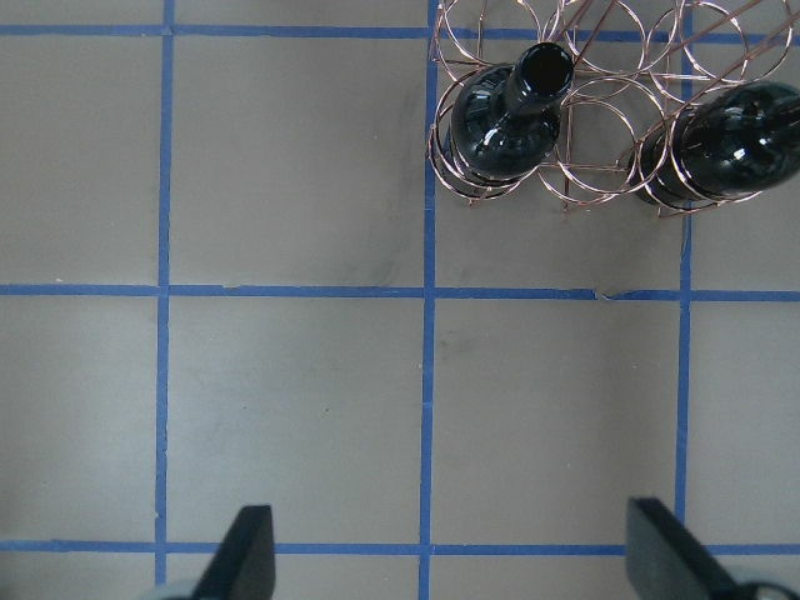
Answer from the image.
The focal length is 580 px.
Shift the hand to face the bottle at x=734, y=143: how much over and up or down in m?

Right: 0.201 m, up: 0.140 m.

How far in front of the tool tip does the bottle at x=734, y=143 sit along the gripper's axis, ignoring sideways offset in m?

0.224 m.

